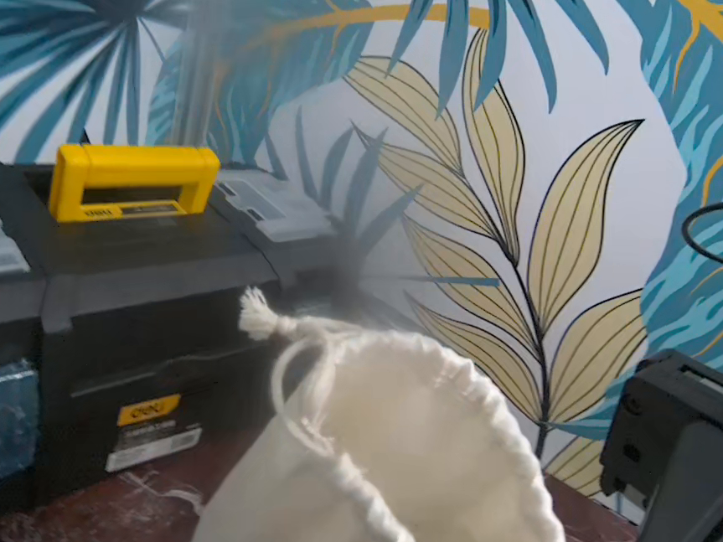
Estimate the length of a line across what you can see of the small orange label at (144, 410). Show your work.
Real span ≈ 4.8 cm
Edges: (118, 417), (178, 403)
Span in pixels = √((178 - 118)² + (417 - 403)²) = 62 px
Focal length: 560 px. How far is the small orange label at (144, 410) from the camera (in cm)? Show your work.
Depth = focal length · real span / span in pixels = 560 · 4.8 / 62 = 43.4 cm
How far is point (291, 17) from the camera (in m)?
0.672
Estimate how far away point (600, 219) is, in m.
0.583
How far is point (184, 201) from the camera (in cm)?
46.6
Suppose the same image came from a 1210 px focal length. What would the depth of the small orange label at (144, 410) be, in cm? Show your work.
Depth = focal length · real span / span in pixels = 1210 · 4.8 / 62 = 93.7 cm
